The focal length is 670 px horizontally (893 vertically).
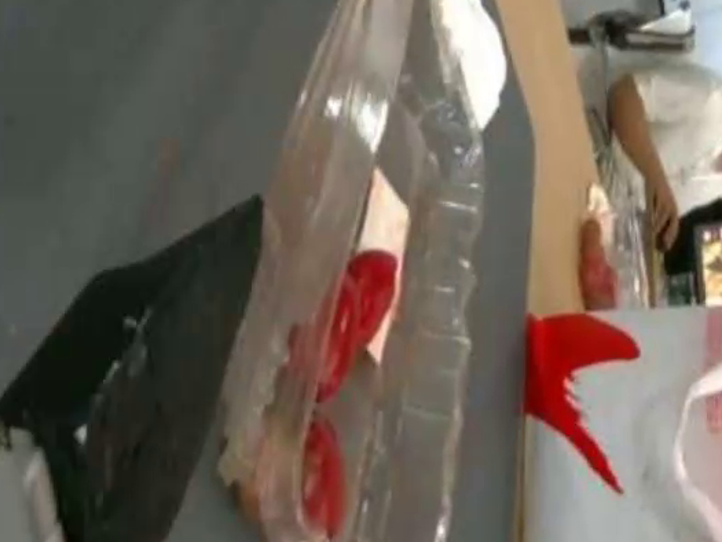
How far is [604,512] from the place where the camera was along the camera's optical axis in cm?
36.9

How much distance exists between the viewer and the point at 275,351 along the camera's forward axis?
18.3 centimetres

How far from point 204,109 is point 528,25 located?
0.477 metres

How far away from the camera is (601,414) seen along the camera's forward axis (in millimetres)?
403

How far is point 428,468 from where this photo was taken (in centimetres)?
24.6

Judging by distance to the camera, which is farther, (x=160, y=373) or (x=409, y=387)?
(x=409, y=387)

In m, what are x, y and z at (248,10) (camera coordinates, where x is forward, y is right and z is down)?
(0.227, -0.036, -0.065)

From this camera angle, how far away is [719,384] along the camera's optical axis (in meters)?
0.309

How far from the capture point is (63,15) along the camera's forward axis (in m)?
0.166

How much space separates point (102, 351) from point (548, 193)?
565 mm

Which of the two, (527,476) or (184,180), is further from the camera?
(527,476)

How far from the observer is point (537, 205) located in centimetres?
56.1

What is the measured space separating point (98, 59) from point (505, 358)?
1.025 feet

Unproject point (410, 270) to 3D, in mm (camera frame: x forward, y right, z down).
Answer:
(285, 22, 0)

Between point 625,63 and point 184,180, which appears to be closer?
point 184,180

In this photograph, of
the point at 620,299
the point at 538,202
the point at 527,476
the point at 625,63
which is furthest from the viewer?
the point at 625,63

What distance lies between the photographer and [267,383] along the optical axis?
180 millimetres

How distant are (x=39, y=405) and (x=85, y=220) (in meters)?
0.090

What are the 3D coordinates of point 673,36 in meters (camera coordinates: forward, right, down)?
(2.188, 1.086, -0.615)

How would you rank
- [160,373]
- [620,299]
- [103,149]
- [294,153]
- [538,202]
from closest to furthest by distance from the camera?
1. [160,373]
2. [103,149]
3. [294,153]
4. [538,202]
5. [620,299]

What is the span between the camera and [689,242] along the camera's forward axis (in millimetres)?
1634

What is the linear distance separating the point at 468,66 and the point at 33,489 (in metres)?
0.339

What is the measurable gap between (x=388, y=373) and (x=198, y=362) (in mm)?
160
